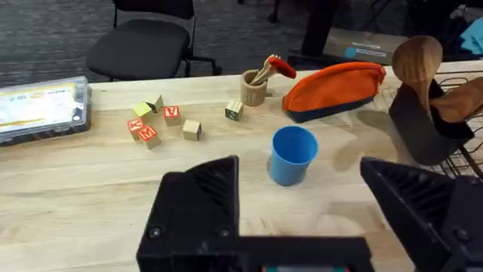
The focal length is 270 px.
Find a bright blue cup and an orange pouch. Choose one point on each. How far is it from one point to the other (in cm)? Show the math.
Bright blue cup: pixel (291, 154), depth ≈ 52.2 cm
Orange pouch: pixel (334, 89), depth ≈ 58.4 cm
Difference in the image plane ≈ 16.9 cm
Depth difference = 58.4 - 52.2 = 6.2 cm
Total distance = √(difference in the image plane² + depth difference²) = √(16.9² + 6.2²) = 18.0 cm
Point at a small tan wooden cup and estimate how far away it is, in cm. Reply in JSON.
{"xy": [253, 88], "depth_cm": 58.3}
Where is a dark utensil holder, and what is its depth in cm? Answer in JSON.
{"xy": [426, 124], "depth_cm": 47.7}
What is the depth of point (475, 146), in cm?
58.0
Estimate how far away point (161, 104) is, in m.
0.614
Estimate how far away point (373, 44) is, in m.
1.966
